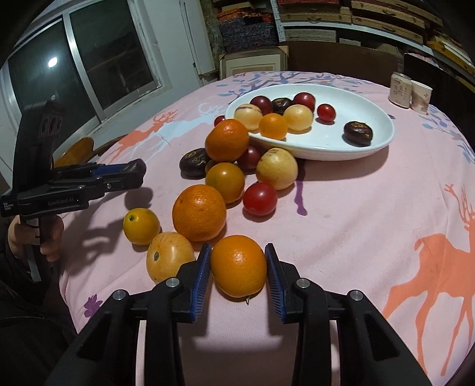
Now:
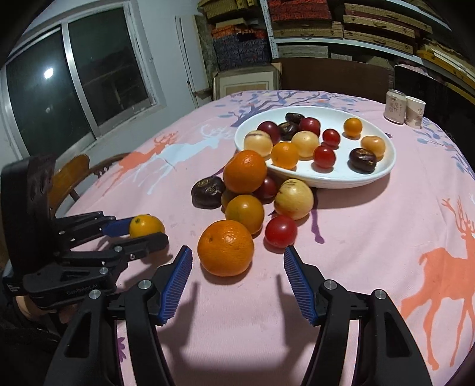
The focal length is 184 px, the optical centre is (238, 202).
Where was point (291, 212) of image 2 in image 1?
[271, 180]
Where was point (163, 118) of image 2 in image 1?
[168, 100]
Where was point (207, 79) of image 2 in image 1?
[213, 62]
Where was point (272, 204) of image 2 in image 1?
[254, 174]
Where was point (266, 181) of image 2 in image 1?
[250, 151]
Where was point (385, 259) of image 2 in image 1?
[375, 239]
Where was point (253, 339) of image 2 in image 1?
[219, 311]
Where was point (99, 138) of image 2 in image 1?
[104, 121]
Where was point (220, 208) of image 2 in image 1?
[205, 179]
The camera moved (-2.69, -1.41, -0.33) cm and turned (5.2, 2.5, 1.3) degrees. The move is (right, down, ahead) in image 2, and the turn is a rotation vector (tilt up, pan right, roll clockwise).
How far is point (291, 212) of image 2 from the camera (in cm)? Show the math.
In image 1: (271, 180)
Lens distortion: small
With the camera's turn undone = (271, 180) rotated by (-5.2, -2.5, -1.3) degrees = (262, 196)
Shift in x = 262 - 291 = -29 px
Pixels from centre = 262 - 238 = 24 px
Depth = (focal length * move right - pixels from centre * move ahead) / shift = (184 * (-2.69) - 24 * (-0.33)) / (-29) = (-494.96 - (-7.92)) / (-29) = -487.04 / (-29) = 16.8 cm
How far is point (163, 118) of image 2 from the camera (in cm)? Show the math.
In image 1: (168, 100)
Lens distortion: too large to triangulate
Estimated depth: about 127.4 cm
